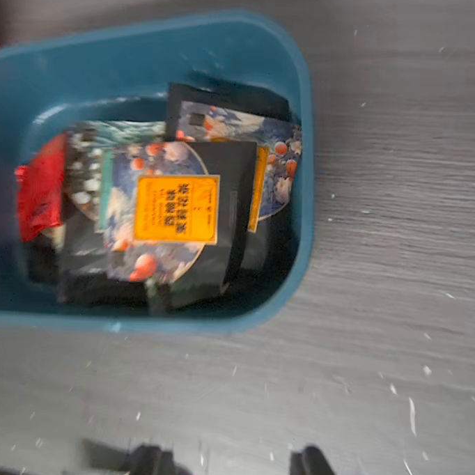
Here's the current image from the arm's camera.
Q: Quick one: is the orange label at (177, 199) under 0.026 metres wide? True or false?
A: false
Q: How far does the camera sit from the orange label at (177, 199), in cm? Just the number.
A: 27.3
